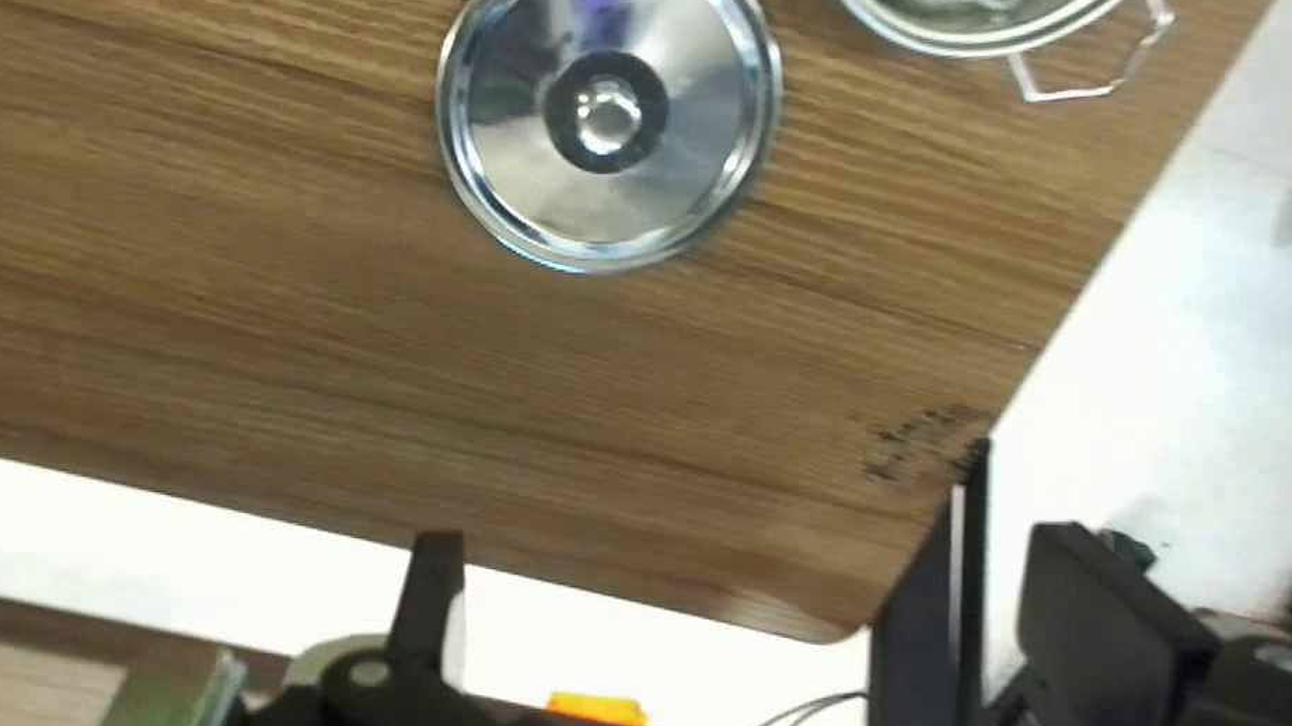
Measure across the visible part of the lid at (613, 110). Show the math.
Actual size ≈ 9.7 cm
Edges: (437, 110), (777, 110)
Apparent size = 777 - 437 = 340 px
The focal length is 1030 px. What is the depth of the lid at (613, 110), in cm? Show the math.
Distance from the camera = focal length × actual size / apparent size = 1030 × 9.7 / 340 = 29.4 cm
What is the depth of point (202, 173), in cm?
30.5
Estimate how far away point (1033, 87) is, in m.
0.292
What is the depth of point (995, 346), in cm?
33.7
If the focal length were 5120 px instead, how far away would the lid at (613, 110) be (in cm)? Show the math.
Distance from the camera = focal length × actual size / apparent size = 5120 × 9.7 / 340 = 146.1 cm
